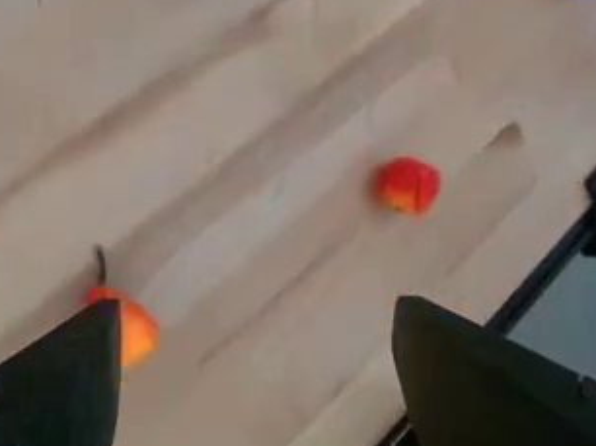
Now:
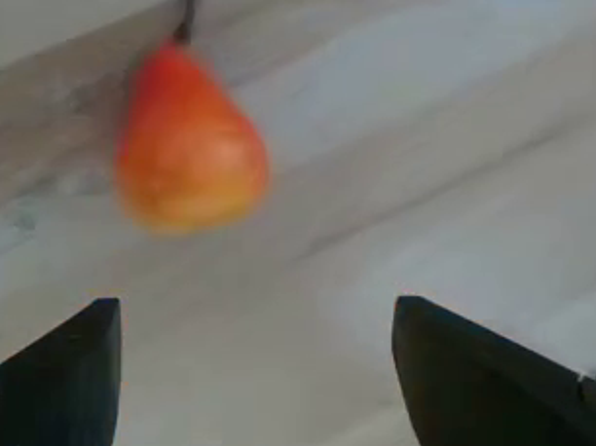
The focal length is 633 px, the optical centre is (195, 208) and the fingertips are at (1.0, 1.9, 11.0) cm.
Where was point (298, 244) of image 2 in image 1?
[195, 360]
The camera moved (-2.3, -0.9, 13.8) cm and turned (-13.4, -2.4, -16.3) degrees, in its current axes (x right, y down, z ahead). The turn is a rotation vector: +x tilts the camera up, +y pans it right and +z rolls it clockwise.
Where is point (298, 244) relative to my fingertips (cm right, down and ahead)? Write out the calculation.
In image 1: (195, 360)
Lens distortion: small
Without the rotation = (195, 360) rotated by (13.4, 2.4, 16.3) degrees = (200, 209)
Shift in x = 200 − 298 = -98 px
Pixels from centre = 200 − 195 = 5 px
Depth = (focal length × move right − pixels from centre × move ahead) / shift = (633 × (-2.3) − 5 × 13.8) / (-98) = (-1455.9 − 69) / (-98) = -1524.9 / (-98) = 15.6 cm
Right of the camera = (x − centre x) × depth / focal length = (298 − 195) × 15.6 / 633 = 2.5 cm
Down from the camera = (y − centre y) × depth / focal length = (244 − 208) × 15.6 / 633 = 0.9 cm
Offset = (right, down, depth) − fingertips = (2.5, 0.9, 15.6) − (1.0, 1.9, 11.0) = (1.5, -1.0, 4.6) cm
Between the fingers? no
